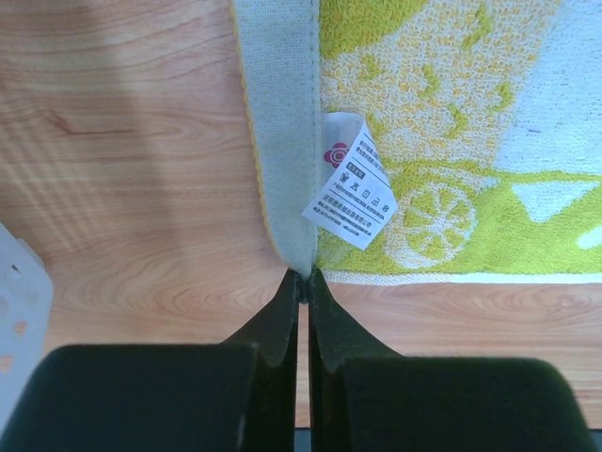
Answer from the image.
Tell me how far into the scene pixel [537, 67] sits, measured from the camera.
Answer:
The depth is 10.0 centimeters.
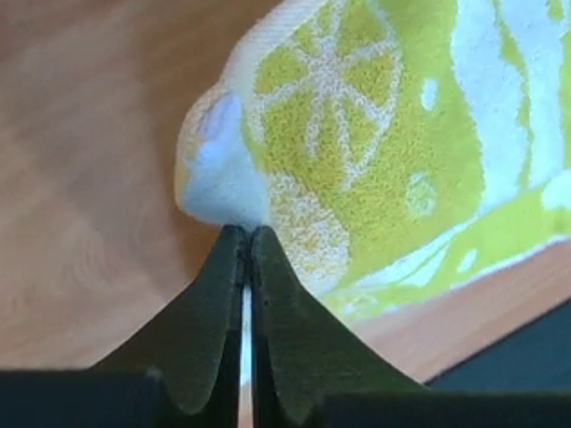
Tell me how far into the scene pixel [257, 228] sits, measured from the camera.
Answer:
The depth is 15.0 centimeters.
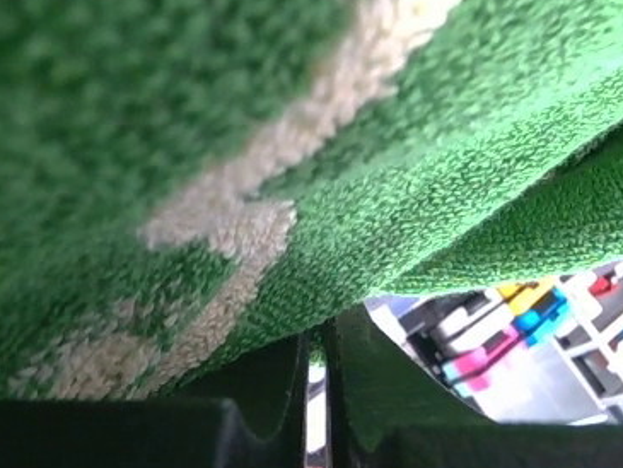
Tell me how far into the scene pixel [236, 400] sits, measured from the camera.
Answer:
The depth is 7.8 centimeters.
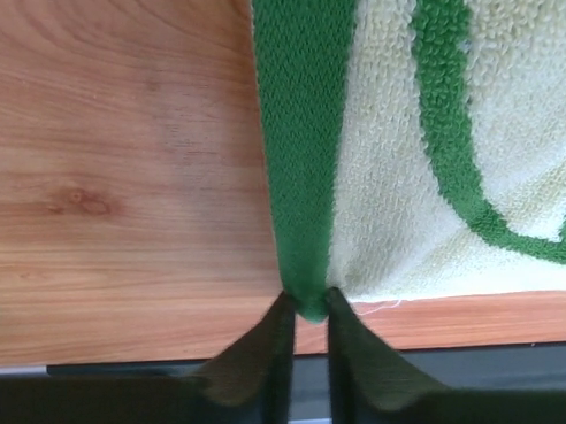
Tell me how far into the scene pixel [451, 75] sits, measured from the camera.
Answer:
The depth is 7.6 centimeters.
